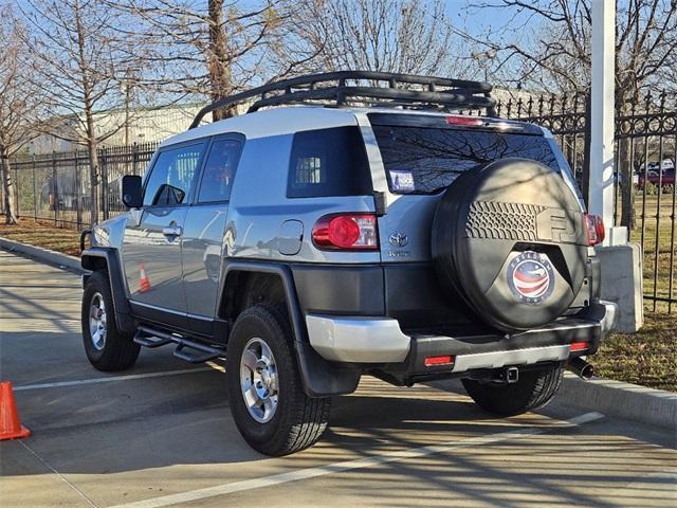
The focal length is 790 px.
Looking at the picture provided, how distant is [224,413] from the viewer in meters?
5.86

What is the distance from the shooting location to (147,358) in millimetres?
7848

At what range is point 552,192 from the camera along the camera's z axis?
448 centimetres

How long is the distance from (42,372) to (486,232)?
476cm

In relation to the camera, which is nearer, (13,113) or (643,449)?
(643,449)

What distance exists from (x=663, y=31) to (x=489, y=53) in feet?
7.83

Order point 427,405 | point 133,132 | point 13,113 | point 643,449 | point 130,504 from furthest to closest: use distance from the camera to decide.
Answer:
point 133,132 > point 13,113 > point 427,405 > point 643,449 > point 130,504

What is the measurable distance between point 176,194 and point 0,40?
20626 millimetres

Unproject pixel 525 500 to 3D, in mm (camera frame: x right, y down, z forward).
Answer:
(987, 1301, 4180)

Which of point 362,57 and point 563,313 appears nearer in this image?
point 563,313

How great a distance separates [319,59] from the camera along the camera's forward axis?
1252 cm

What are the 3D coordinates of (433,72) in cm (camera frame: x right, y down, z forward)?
(160, -307, 1338)

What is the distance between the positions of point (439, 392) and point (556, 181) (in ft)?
8.43

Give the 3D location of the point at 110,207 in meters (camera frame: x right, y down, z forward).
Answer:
(-6.06, -1.22, 21.02)

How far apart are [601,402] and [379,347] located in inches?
99.4

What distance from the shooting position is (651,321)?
776 cm

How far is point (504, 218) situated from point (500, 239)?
12cm

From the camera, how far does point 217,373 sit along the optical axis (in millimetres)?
7160

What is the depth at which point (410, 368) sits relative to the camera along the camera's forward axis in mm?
4199

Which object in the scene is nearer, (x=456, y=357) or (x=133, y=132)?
(x=456, y=357)

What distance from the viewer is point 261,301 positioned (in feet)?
16.6

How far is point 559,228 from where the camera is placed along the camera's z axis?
4473 mm

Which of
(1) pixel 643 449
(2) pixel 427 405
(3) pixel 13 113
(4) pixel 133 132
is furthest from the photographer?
(4) pixel 133 132
